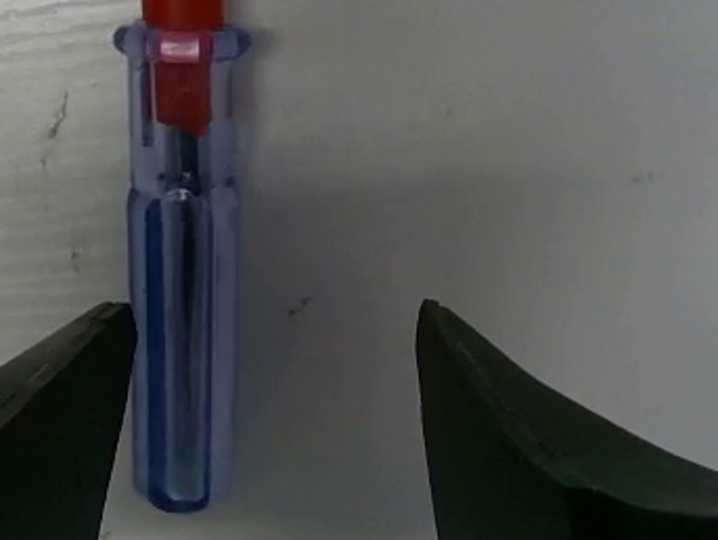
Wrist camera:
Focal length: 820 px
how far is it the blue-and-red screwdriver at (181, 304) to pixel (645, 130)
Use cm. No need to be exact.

10 cm

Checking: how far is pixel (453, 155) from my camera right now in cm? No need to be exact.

16 cm

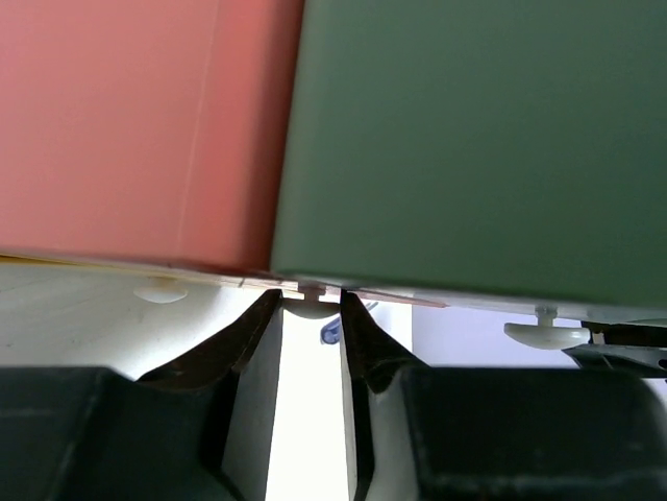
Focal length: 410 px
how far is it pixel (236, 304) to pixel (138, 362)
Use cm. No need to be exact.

9 cm

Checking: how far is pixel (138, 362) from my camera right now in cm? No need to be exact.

21 cm

